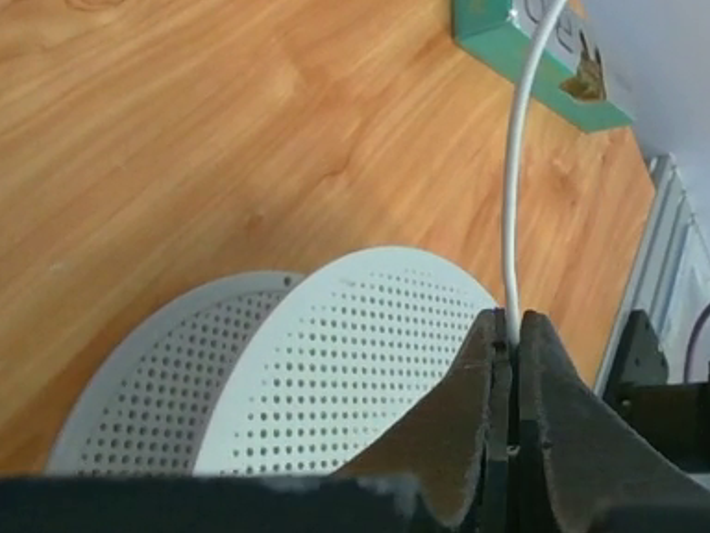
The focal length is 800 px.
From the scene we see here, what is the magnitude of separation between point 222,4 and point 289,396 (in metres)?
0.173

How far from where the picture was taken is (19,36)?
0.266 m

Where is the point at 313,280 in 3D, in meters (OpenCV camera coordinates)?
(-0.011, 0.004, 0.248)

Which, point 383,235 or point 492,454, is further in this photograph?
point 383,235

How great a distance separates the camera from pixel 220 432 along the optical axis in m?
0.217

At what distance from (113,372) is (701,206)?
2.164 feet

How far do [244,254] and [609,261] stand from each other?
1.176ft

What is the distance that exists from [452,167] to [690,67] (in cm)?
36.7

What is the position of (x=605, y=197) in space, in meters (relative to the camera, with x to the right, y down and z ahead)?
(0.197, -0.054, 0.606)

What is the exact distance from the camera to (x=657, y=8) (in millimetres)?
659

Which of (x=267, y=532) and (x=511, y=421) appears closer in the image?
(x=267, y=532)

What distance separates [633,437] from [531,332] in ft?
0.136

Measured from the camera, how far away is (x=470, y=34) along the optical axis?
45.3cm

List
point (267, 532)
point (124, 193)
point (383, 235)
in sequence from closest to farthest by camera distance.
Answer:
point (267, 532) < point (124, 193) < point (383, 235)

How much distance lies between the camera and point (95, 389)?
262 mm

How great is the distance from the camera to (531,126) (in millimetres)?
522

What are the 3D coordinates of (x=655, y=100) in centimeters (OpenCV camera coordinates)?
(28.4, -15.7, 71.6)

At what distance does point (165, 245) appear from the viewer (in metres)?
0.295

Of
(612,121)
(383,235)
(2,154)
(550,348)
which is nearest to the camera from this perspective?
(550,348)

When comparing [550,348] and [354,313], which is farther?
[354,313]

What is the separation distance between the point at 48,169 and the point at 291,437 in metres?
0.113

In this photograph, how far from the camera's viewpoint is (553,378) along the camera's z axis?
0.347ft

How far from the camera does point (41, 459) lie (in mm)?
253
